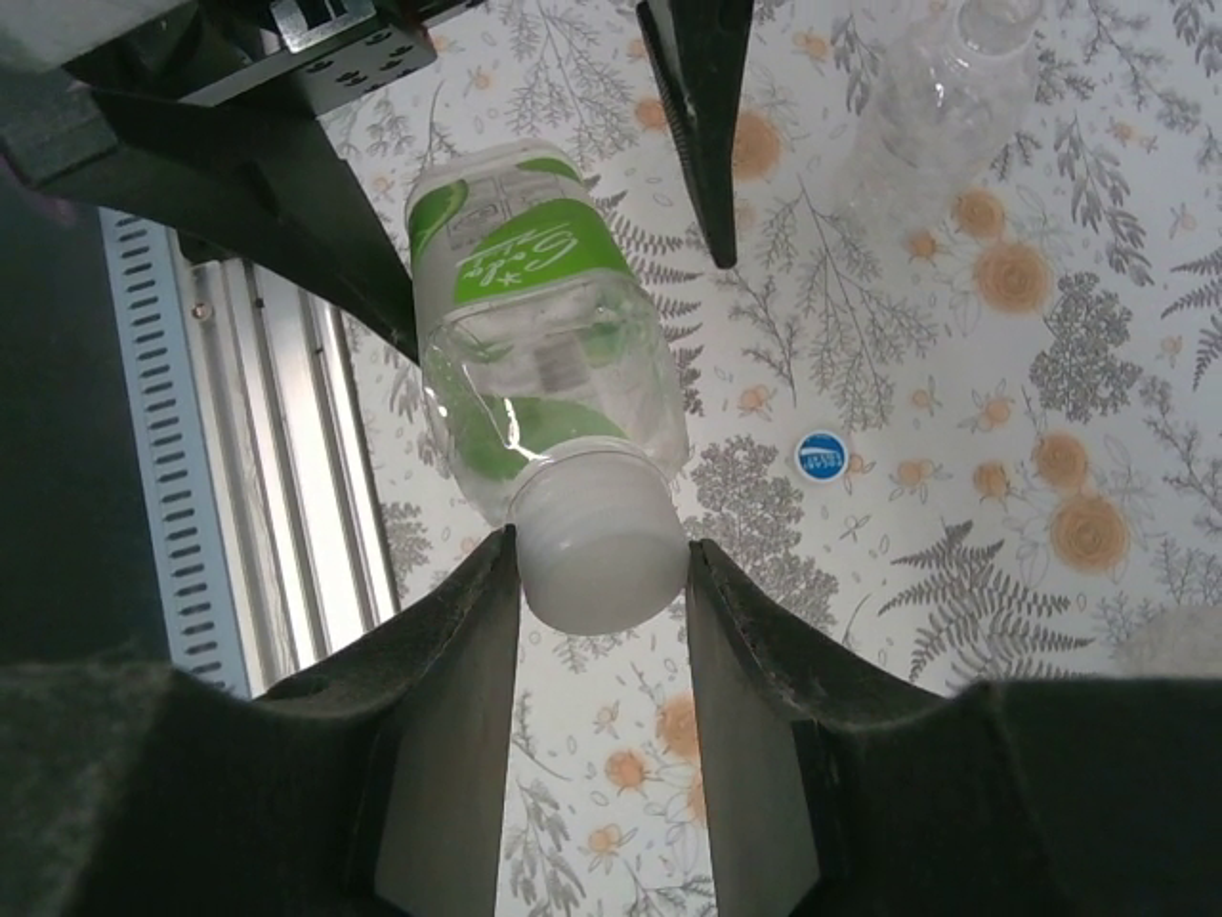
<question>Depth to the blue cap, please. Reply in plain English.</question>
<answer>The camera is 39.9 cm from the blue cap.</answer>
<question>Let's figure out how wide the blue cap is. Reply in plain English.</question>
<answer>Around 2.8 cm, I'd say.</answer>
